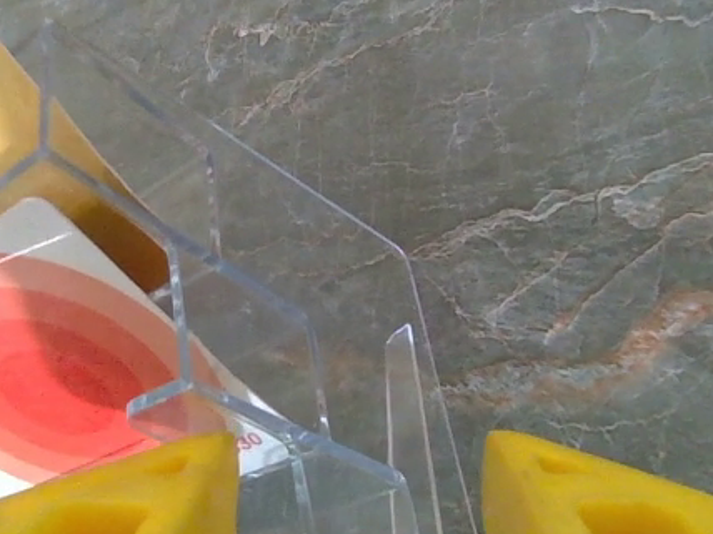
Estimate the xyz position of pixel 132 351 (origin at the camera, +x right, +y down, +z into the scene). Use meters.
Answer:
(-0.032, 0.012, 0.094)

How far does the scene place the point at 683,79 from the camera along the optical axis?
0.443 ft

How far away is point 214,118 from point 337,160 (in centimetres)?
6.2

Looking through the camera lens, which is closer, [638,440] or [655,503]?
[655,503]

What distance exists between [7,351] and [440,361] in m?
0.09

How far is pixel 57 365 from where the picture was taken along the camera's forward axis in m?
0.10

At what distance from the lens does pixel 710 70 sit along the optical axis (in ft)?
0.43

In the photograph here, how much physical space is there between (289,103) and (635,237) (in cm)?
11.6

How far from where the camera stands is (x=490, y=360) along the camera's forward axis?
0.14m

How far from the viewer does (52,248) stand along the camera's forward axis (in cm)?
8.6

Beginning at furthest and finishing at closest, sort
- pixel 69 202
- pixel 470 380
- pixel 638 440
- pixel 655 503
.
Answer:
pixel 470 380, pixel 638 440, pixel 69 202, pixel 655 503

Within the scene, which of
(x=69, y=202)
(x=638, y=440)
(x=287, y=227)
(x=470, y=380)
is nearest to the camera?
(x=69, y=202)

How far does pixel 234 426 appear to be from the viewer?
0.10 meters

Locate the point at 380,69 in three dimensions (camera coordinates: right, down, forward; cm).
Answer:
(0.7, -5.8, 18.6)

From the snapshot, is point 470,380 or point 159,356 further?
point 470,380

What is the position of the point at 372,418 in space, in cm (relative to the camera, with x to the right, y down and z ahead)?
(0.4, 3.4, 15.1)

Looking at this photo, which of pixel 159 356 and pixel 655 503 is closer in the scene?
pixel 655 503

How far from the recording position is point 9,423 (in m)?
0.11

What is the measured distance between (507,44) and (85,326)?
0.12m

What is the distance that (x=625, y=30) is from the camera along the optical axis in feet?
0.48

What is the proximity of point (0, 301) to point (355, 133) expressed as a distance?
11.3 cm

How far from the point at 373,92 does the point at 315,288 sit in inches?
2.33

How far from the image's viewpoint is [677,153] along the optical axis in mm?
131
